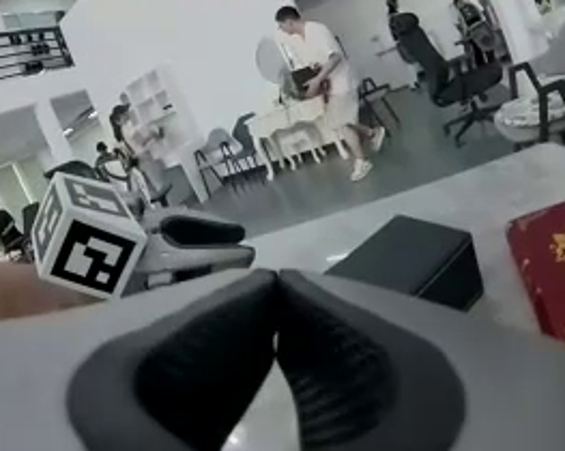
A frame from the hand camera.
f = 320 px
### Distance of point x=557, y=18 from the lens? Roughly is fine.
147 centimetres

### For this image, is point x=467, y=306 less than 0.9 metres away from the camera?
Yes

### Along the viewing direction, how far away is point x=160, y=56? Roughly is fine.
392 centimetres

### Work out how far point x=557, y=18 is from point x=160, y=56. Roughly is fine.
454 centimetres

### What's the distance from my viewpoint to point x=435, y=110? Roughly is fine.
342 centimetres

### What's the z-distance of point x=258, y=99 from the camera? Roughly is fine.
384 centimetres

